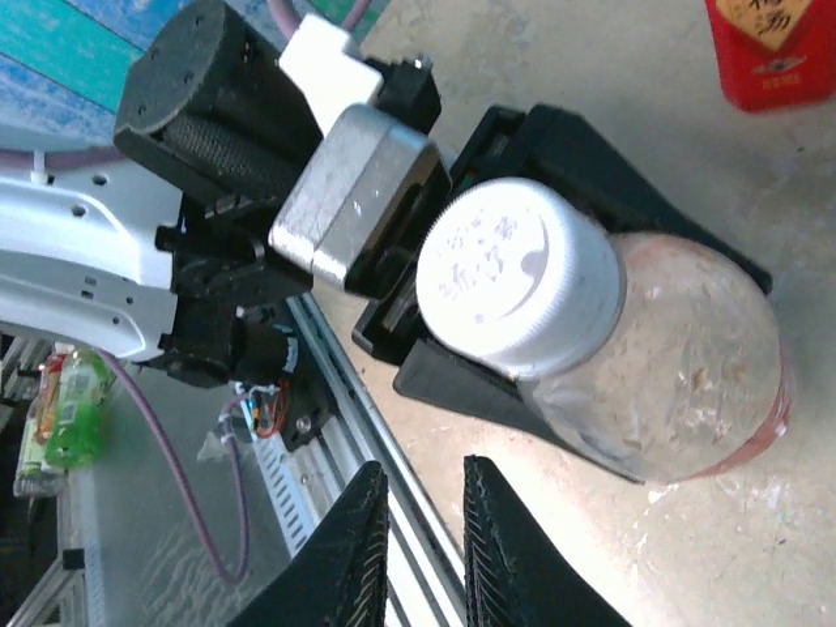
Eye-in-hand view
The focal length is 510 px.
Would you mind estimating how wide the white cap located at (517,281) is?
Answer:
1.4 inches
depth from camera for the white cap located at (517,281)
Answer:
3.1 inches
